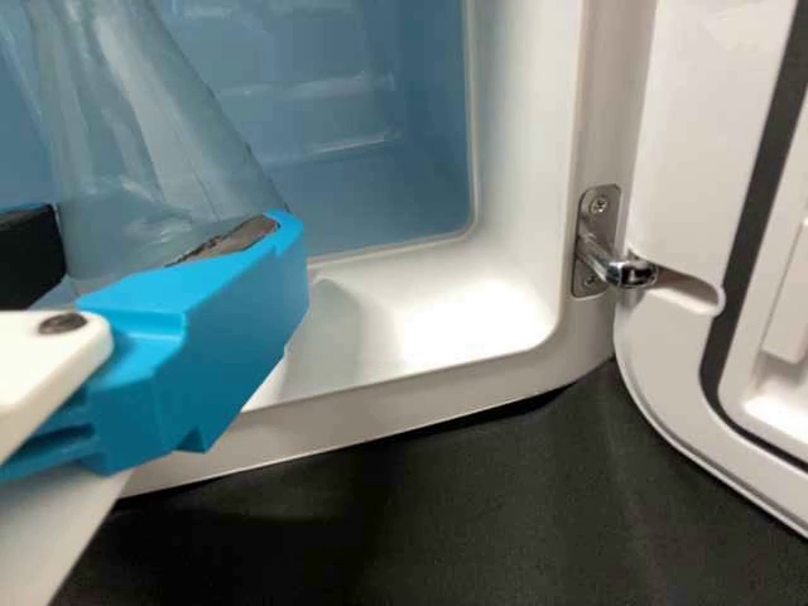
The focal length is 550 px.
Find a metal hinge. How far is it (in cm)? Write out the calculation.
Pixel: (601, 268)
Edge pixels: (601, 185), (616, 286)
Size in the image = √((616 - 601)² + (286 - 185)²) = 102 px
Physical size ≈ 2.8 cm
Depth = focal length · physical size / size in the image = 550 · 2.8 / 102 = 15.1 cm
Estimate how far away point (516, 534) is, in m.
0.153
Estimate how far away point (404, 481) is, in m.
0.173
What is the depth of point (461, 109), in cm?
22.4
